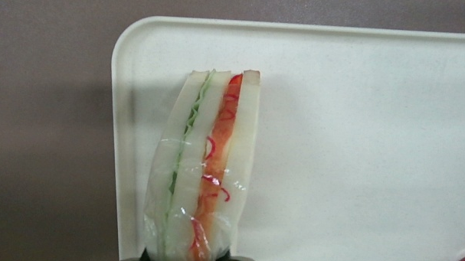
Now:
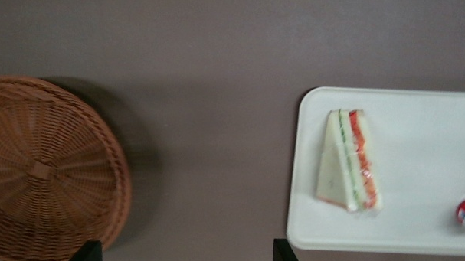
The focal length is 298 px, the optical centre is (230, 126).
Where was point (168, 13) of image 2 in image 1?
out of view
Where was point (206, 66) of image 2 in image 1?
out of view
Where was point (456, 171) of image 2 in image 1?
[448, 202]
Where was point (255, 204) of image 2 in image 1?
[61, 254]
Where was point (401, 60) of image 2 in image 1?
out of view
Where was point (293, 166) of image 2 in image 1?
[122, 184]
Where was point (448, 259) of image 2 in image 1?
out of view
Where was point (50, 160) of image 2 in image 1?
out of view
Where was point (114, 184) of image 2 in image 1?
out of view
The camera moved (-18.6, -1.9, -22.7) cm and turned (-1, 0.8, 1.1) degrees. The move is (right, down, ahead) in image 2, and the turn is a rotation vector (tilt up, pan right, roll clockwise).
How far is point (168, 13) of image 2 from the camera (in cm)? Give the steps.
Match in image 1: out of view, so can't triangulate
Depth by eye ≈ 41.5 cm
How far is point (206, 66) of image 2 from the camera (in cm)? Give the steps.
Match in image 1: out of view, so can't triangulate
Depth by eye ≈ 43.0 cm
